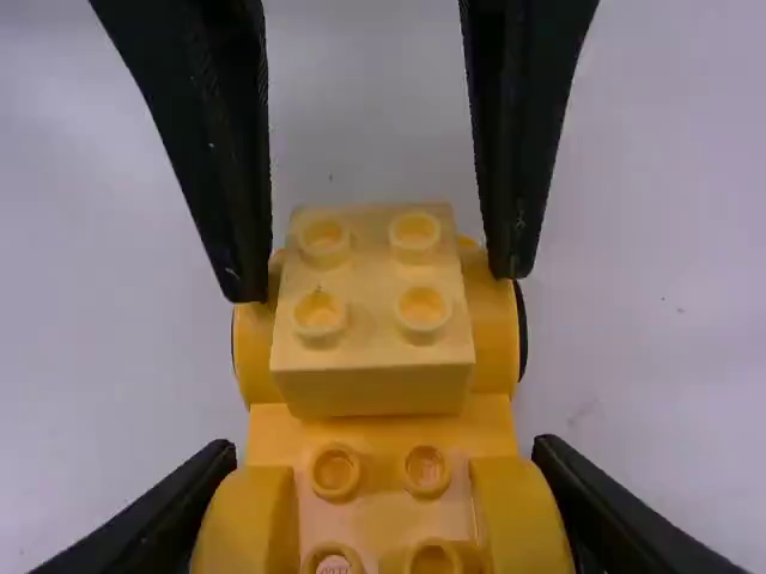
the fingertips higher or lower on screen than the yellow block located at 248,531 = higher
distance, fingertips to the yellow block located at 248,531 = 0.032 meters
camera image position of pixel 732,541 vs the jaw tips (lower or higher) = lower
